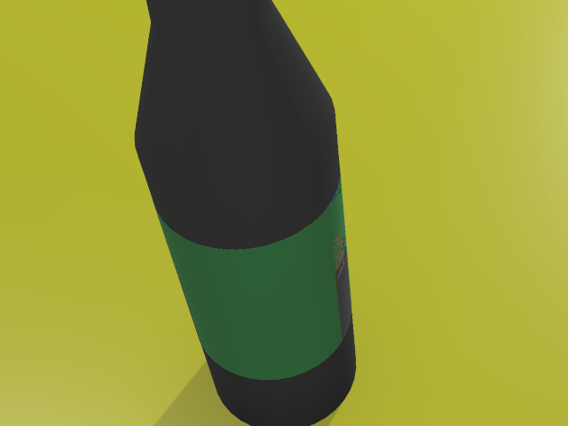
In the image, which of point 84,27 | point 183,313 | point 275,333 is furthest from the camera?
point 84,27

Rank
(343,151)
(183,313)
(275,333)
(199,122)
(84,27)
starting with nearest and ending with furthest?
(199,122) → (275,333) → (183,313) → (343,151) → (84,27)

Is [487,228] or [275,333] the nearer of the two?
[275,333]

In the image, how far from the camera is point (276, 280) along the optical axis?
0.262 m

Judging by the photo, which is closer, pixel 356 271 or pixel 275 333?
pixel 275 333

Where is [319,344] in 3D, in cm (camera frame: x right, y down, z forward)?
(1.2, 4.6, 29.8)

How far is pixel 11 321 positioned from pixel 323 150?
209 millimetres

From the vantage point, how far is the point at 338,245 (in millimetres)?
276

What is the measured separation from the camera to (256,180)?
0.755ft

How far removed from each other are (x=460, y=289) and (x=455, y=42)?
17.3cm

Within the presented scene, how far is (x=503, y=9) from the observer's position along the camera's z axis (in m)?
0.496

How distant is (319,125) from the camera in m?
0.238

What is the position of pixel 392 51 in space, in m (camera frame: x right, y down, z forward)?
(0.062, -0.091, 0.482)

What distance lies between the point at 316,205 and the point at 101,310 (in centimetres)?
16.9

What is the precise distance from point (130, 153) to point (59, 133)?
0.046 meters

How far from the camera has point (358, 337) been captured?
360 mm

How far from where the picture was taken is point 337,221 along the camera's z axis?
0.883ft

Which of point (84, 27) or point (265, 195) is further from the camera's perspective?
point (84, 27)

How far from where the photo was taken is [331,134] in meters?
0.243

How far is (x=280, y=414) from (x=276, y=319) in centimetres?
6.4

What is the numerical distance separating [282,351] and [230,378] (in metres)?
0.032

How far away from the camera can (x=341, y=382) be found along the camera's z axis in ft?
1.082

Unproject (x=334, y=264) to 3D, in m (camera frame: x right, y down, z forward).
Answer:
(0.016, 0.017, 0.278)
